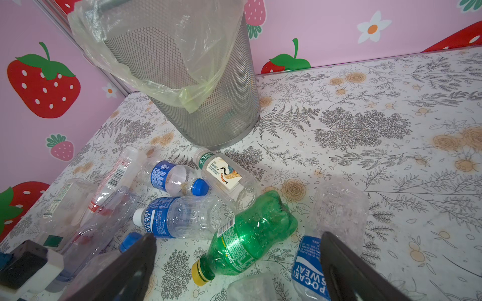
> If this image were rotated 180 degrees, on which side of the blue-labelled bottle at pixel (310, 266) would the yellow cap at pixel (200, 273) be, left or right?
Right
> After the yellow cap at pixel (200, 273) and the blue-labelled bottle at pixel (310, 266) trade places, the blue-labelled bottle at pixel (310, 266) ends up on which side of where it started in the image, right or left?
Left
